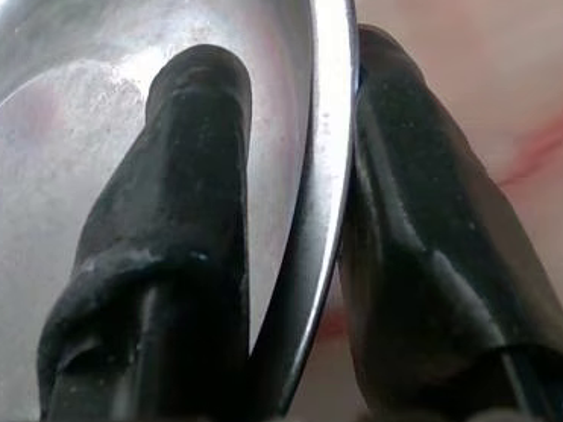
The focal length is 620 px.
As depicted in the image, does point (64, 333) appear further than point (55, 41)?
No

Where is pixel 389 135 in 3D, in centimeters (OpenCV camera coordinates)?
(1.1, -0.8, 6.5)

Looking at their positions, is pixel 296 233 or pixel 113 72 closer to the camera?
pixel 296 233

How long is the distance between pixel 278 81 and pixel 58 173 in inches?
2.60

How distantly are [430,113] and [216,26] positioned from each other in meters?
0.08

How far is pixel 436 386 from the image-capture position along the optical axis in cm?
6.5

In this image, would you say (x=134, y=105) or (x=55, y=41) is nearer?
(x=134, y=105)

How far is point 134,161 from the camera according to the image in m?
0.07

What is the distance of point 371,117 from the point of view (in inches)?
2.68

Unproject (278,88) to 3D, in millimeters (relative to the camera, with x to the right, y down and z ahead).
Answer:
(-1, -23, 112)

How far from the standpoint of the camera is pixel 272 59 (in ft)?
0.38

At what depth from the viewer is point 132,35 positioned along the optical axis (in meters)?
0.15

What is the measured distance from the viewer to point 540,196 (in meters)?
0.15

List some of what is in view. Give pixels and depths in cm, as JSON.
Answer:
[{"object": "plate", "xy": [12, 91], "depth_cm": 17.4}]

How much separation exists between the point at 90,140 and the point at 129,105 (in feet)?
0.04

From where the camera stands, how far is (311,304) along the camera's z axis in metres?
0.07

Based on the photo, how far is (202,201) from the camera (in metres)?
0.06

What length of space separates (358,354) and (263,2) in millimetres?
76
